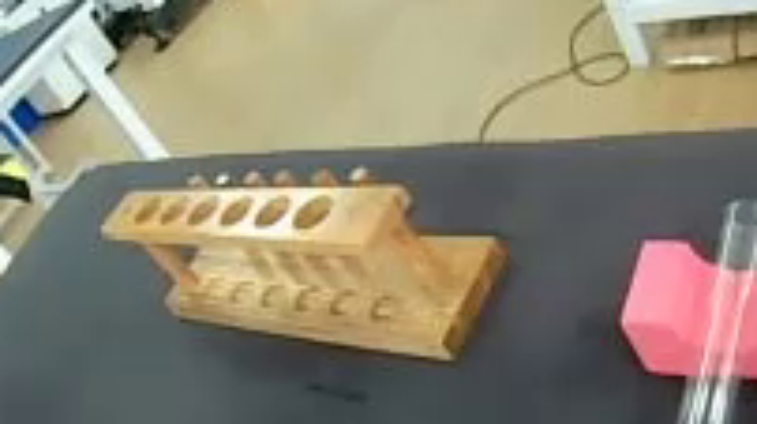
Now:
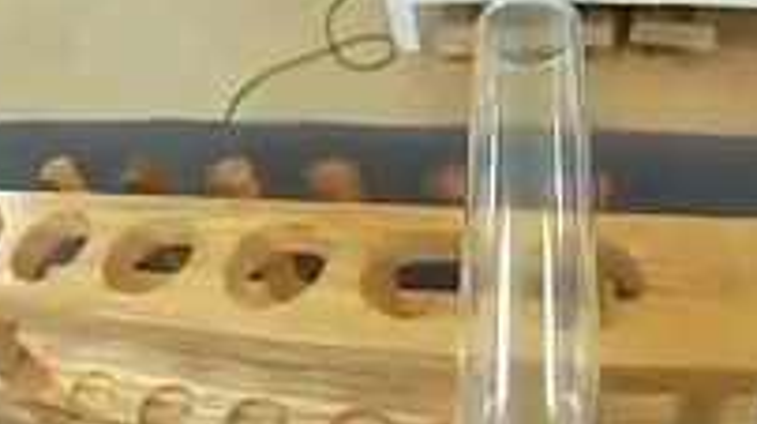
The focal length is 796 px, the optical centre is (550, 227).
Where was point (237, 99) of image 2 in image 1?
[490, 119]
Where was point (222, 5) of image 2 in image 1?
[484, 31]
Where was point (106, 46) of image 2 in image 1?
[384, 73]
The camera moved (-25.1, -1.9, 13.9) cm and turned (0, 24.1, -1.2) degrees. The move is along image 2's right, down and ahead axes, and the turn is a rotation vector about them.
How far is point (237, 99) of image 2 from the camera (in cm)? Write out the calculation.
In image 1: (490, 119)
Lens distortion: too large to triangulate
Estimated depth: about 159.7 cm
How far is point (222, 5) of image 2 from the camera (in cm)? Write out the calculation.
In image 1: (484, 31)
Lens distortion: too large to triangulate
Estimated depth: about 185.9 cm
